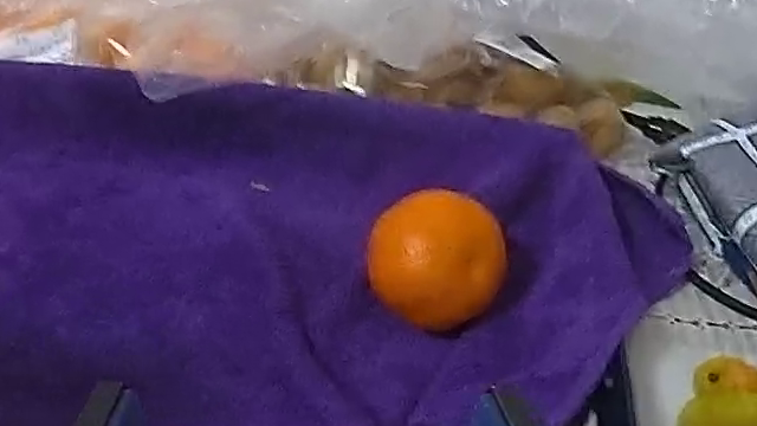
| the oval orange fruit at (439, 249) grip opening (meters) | 0.042 |
